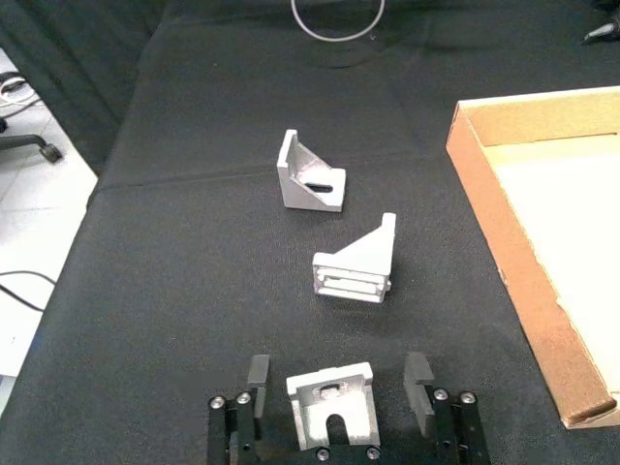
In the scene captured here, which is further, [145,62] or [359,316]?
[145,62]

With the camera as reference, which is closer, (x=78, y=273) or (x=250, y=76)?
(x=78, y=273)

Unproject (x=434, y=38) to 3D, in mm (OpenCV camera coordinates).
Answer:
(130, -202, 393)

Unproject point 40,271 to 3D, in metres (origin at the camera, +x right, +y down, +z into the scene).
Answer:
(-0.770, 0.110, 1.083)

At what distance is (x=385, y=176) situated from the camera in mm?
277

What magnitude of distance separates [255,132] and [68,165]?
1324 mm

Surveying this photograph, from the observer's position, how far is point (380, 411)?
0.18 metres

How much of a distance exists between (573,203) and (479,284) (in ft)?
0.32

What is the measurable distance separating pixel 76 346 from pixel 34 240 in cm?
118.0

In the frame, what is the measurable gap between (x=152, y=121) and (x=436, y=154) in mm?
238

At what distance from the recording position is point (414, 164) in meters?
0.28

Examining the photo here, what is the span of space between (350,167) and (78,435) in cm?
22.8

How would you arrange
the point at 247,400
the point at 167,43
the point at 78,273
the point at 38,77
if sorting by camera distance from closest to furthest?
the point at 247,400 → the point at 78,273 → the point at 167,43 → the point at 38,77

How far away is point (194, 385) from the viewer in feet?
0.64

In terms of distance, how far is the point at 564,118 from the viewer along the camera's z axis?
0.899 feet

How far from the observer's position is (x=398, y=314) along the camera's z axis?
0.699 feet

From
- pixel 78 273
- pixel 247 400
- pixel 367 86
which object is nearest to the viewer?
pixel 247 400

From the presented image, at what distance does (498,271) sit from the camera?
0.23m

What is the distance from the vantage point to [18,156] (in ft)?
4.57

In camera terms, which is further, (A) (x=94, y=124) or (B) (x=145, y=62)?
(A) (x=94, y=124)

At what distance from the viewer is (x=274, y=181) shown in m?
0.28

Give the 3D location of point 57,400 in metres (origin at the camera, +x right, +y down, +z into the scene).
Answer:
(-0.129, 0.086, 0.193)

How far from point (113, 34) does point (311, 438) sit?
107.8cm
